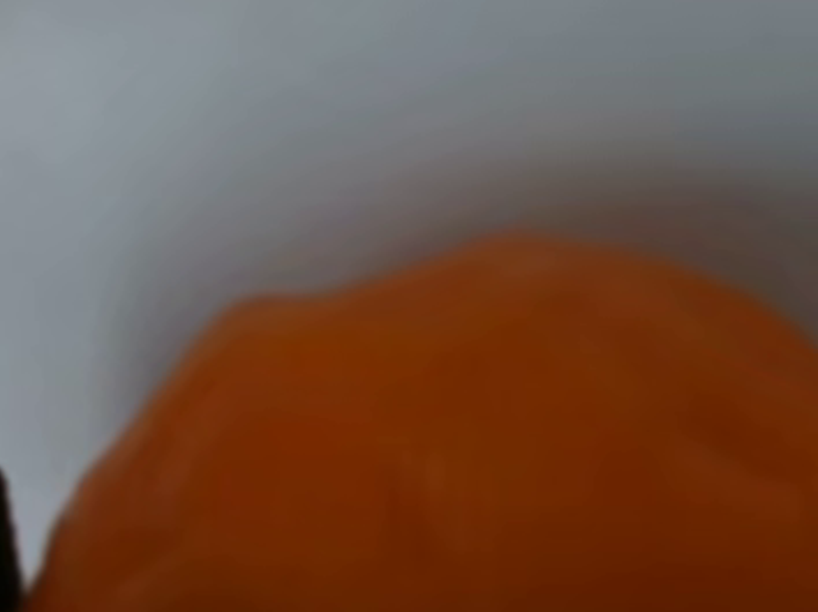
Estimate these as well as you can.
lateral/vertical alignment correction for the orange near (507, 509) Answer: 0.6 cm left, then 1.6 cm up.
